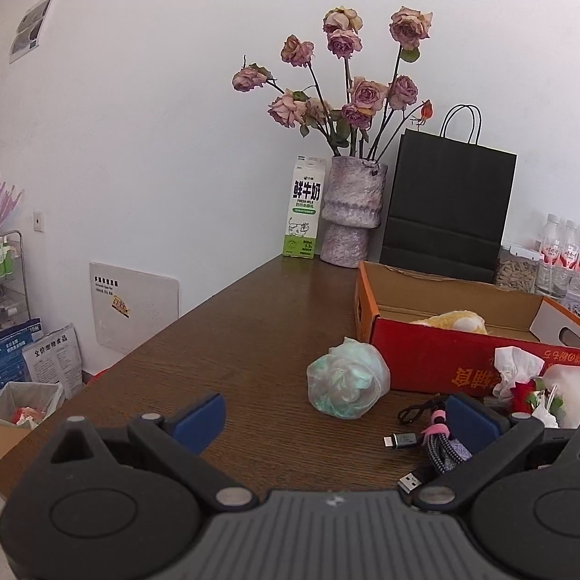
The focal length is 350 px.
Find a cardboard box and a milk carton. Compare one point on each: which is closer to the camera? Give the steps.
Cardboard box: at (427, 360), depth ~ 30.7 cm
Milk carton: at (309, 172), depth ~ 72.6 cm
Compare the depths: 30.7 < 72.6
Closer: cardboard box
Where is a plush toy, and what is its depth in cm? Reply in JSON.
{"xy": [463, 320], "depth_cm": 32.3}
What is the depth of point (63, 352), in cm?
107.6
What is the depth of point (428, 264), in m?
0.73
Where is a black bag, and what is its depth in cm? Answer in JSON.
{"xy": [450, 193], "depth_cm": 67.6}
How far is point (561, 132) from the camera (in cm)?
66.4
